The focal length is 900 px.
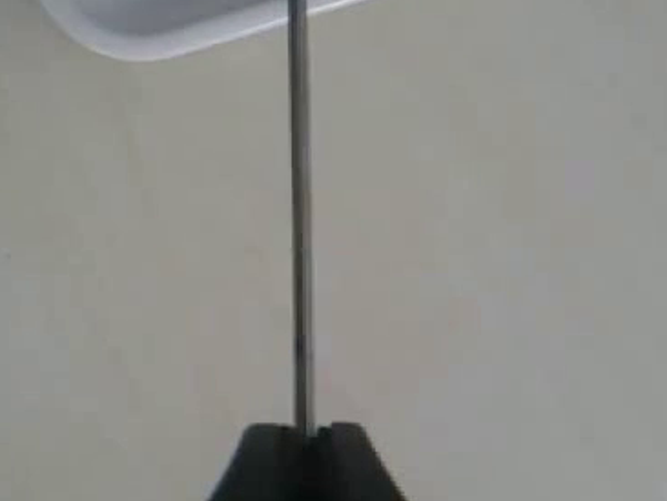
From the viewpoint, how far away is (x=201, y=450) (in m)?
0.249

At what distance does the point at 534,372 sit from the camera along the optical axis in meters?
0.246

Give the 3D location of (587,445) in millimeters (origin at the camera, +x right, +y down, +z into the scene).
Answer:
(68, 52, 246)

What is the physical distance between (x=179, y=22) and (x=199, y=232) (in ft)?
0.193

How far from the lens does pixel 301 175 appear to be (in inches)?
9.75

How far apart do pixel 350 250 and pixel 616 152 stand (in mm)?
76

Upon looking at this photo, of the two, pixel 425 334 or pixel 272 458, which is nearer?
pixel 272 458

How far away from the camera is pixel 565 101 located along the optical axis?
0.246 meters

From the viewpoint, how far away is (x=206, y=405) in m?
0.249

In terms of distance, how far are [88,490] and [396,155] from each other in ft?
0.415

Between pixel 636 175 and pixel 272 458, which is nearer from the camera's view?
pixel 272 458

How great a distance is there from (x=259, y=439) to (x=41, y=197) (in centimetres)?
16.3

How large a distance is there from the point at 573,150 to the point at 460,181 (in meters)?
0.031

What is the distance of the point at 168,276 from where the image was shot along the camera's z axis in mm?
249

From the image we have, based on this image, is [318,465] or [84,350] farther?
[84,350]

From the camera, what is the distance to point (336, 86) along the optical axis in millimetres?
247

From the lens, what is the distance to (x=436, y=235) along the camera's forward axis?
24.7 centimetres

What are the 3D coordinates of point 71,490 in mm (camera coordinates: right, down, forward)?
(-73, 67, 250)

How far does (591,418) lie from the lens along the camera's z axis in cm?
24.6

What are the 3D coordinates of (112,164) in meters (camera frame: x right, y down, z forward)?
(-0.062, -0.024, 0.249)

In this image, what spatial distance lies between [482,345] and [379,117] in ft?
0.224
